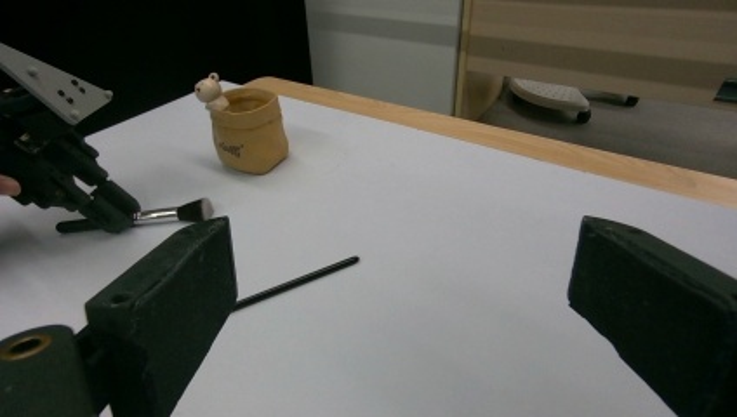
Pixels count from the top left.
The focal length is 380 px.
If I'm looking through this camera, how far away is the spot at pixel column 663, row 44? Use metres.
Approximately 1.127 metres.
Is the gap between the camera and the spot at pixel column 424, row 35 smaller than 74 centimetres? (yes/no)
No.
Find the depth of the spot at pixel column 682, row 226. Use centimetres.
Approximately 33.1 centimetres.
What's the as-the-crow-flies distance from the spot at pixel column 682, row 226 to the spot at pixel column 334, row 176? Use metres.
Approximately 0.331 metres.
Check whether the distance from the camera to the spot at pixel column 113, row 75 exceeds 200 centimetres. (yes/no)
No.
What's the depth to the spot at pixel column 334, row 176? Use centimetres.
Approximately 42.1 centimetres.
